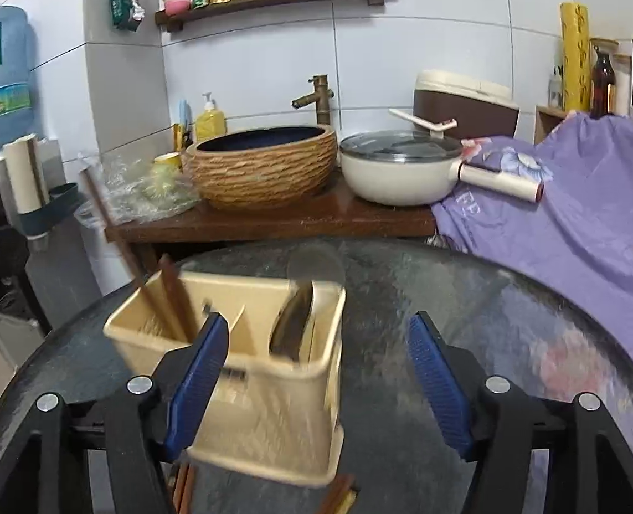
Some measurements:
So which is further, the surface at [278, 421] or the wooden counter near [272, 217]?
wooden counter near [272, 217]

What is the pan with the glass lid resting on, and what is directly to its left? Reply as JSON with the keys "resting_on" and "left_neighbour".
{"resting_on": "wooden counter", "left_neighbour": "round basin"}

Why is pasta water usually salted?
To season the pasta

Could you check which is nearer to the camera, the cream pan near [400, 175] or the brown wooden utensil near [175, 297]?
brown wooden utensil

does the camera sit more than 140 centimeters from the woven basin near [261, 167]
Nope

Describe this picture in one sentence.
Two black gripper fingers with blue pads are on either side of a round dark table holding a cream utensil holder, with a basin, a lidded pan and a purple cloth behind it in a tiled room.

Distance of the cream plastic utensil holder near [261, 402] from the lens, in cm?
18

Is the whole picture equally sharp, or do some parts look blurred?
Some parts look blurred

